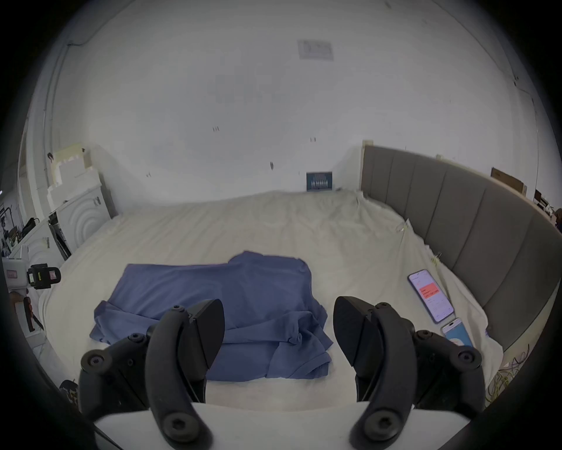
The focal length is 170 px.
the spot at (315, 201) range from camera ... 86 centimetres.
shallower of the spot at (262, 240) and the spot at (258, 163) ... The spot at (262, 240).
the spot at (219, 333) camera range ... 9 centimetres.
